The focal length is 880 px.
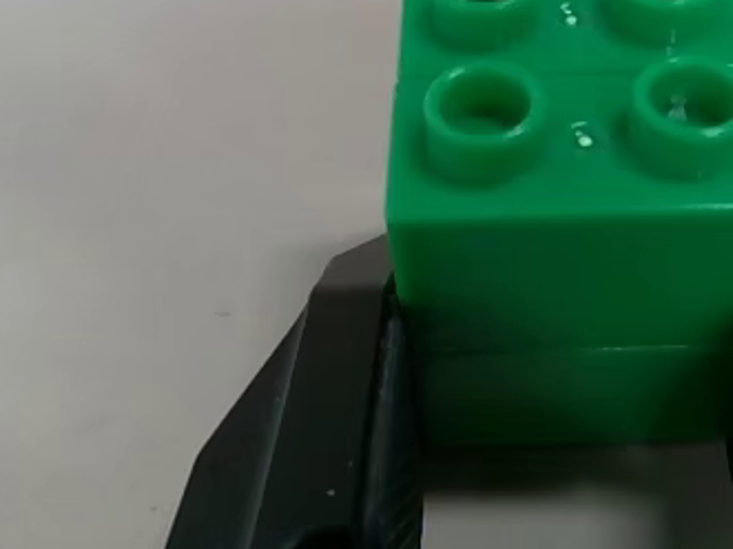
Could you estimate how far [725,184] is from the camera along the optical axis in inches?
2.60

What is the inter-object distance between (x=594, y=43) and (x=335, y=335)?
36mm

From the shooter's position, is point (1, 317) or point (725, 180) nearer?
point (725, 180)

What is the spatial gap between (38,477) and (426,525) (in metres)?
0.041

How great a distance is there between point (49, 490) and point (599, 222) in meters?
0.063

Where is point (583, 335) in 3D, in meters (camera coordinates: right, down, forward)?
(0.020, 0.006, 0.078)

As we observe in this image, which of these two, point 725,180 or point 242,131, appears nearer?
point 725,180

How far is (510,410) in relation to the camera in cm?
8.8

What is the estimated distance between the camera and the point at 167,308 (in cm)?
10.5

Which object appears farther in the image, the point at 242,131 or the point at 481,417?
the point at 242,131

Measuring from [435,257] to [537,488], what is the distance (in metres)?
0.027

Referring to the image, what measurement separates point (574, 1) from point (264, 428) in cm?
5.0

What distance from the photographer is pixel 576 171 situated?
69 millimetres

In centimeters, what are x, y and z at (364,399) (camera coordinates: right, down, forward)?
(0.0, 0.9, 6.6)

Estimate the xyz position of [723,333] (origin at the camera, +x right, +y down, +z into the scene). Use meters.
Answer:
(0.032, 0.005, 0.076)

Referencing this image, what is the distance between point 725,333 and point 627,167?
0.76 inches

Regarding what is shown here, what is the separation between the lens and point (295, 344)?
76mm

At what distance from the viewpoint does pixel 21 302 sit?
0.110 m

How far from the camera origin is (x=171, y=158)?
121mm

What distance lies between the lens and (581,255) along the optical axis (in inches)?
2.77

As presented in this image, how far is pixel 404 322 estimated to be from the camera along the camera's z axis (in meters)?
0.078
